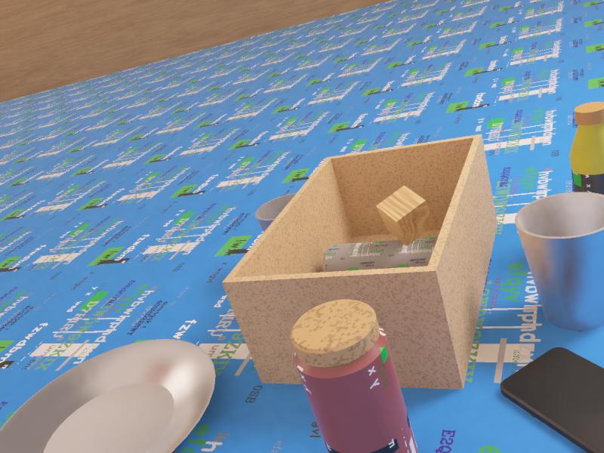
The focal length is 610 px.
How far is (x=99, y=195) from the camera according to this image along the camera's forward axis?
1.435 meters

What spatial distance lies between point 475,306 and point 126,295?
51.6 centimetres

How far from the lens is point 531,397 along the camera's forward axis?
48.3 cm

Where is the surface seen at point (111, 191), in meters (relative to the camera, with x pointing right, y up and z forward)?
(-0.446, 0.082, 1.434)

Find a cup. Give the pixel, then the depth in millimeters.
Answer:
(566, 258), 508 millimeters

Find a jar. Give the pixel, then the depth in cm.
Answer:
(351, 380), 39.5 cm

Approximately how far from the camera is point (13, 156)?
227.3 cm

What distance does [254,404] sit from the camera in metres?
0.587

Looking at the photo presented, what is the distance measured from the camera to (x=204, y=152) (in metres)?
1.513

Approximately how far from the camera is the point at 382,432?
1.367ft

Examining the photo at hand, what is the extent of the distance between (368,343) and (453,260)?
0.554 feet

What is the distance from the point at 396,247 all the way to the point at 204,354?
23.6 cm

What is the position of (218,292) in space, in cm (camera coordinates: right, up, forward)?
(-11.1, -8.8, 81.7)

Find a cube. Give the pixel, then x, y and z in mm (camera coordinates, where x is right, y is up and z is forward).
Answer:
[405,215], at (109, 11, 642)

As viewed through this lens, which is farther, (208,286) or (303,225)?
(208,286)

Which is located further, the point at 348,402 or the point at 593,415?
the point at 593,415

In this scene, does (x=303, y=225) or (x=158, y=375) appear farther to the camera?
(x=303, y=225)

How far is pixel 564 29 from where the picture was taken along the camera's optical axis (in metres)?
1.574

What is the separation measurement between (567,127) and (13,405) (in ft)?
2.901

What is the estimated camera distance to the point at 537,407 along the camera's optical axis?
472mm
